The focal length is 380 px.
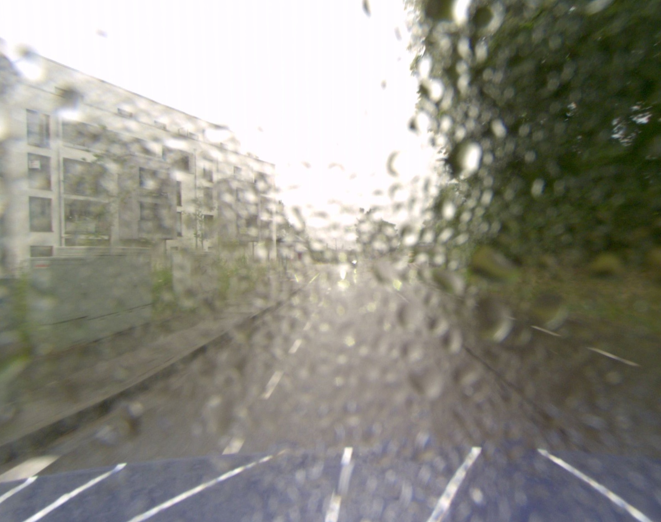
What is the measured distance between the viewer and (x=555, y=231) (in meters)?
10.7

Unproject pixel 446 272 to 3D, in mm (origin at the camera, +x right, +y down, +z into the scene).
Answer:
(7711, 783, 24744)

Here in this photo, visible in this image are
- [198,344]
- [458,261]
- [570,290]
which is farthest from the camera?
[458,261]

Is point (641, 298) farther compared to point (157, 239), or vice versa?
point (157, 239)

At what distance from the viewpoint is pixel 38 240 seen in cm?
2694

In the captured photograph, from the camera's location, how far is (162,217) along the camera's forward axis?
34418 mm

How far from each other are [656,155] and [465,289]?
905cm

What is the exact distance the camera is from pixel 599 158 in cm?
771

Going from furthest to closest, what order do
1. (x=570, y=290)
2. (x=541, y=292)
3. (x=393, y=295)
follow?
(x=393, y=295)
(x=541, y=292)
(x=570, y=290)

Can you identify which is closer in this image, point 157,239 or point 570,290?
point 570,290

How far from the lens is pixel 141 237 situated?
31454mm

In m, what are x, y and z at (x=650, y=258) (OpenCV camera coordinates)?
(8.53, -0.06, 9.64)

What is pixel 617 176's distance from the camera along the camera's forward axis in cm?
970

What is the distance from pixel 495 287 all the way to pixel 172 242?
99.3 feet

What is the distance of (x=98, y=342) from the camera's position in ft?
22.1

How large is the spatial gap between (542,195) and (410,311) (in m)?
5.22

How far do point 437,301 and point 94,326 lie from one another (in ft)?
33.6

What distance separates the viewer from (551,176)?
1074cm

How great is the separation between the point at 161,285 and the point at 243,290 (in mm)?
5702

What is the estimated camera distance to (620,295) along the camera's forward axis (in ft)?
29.6

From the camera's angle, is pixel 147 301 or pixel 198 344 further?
pixel 147 301

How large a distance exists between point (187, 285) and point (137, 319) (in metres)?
2.54

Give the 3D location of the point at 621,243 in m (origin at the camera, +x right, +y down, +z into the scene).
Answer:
(8.86, -0.52, 11.07)
